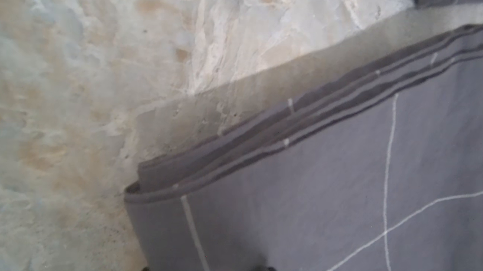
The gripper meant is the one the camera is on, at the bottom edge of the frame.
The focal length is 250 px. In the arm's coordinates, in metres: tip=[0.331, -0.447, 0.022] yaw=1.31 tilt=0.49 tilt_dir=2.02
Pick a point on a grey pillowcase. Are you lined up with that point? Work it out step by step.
Grey pillowcase: at (340, 191)
Going straight down, the gripper lands at: (214, 269)
Offset right in the image ≈ 0.058 m
Offset up in the image ≈ 0.022 m
Image right, in the arm's axes = (cos(yaw), sin(yaw)) = (cos(1.31), sin(1.31)) = (0.258, 0.966)
Image up, in the arm's axes = (-sin(yaw), cos(yaw)) = (-0.966, 0.258)
Move = offset right * image right + offset up * image up = 0.058 * (0.258, 0.966) + 0.022 * (-0.966, 0.258) = (-0.006, 0.062) m
Goal = tip + move = (0.331, -0.447) + (-0.006, 0.062) = (0.325, -0.385) m
Distance to move = sqrt((-0.006)^2 + 0.062^2) = 0.062 m
Lined up (within 0.02 m)? 0.062 >= 0.02, so no
